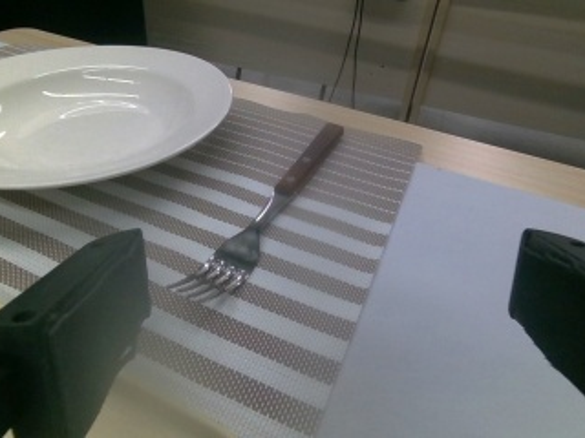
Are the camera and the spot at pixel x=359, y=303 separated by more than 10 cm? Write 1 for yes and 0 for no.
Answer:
1
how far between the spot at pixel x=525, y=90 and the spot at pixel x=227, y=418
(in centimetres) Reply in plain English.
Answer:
About 138.2 cm.
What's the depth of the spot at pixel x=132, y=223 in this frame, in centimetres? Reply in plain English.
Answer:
About 23.0 cm from the camera.
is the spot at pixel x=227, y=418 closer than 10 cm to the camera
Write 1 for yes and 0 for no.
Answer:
0
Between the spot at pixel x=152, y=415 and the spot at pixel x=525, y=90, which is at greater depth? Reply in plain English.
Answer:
The spot at pixel x=525, y=90 is farther.
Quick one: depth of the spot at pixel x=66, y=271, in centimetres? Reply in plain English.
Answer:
Roughly 7.0 cm.
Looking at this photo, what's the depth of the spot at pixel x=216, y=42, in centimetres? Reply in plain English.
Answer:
Maybe 142.1 cm.
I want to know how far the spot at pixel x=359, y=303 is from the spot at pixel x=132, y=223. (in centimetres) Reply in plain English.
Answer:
approx 13.6 cm
